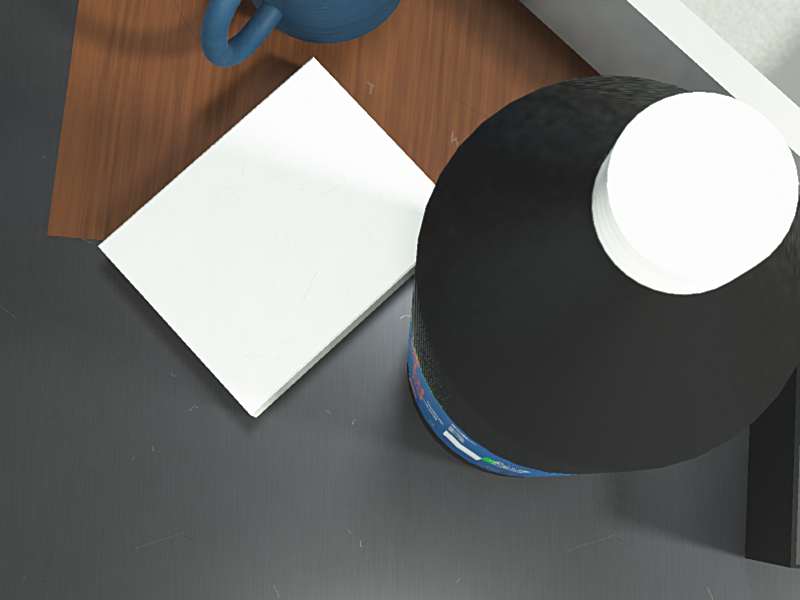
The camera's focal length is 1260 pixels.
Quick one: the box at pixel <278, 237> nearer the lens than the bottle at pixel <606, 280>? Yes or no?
no
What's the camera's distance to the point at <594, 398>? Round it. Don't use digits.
twenty-five centimetres
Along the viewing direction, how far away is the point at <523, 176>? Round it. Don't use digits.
twenty-four centimetres
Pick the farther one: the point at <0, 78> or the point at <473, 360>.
the point at <0, 78>
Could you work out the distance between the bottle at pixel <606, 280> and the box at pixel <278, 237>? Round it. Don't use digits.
twenty-eight centimetres
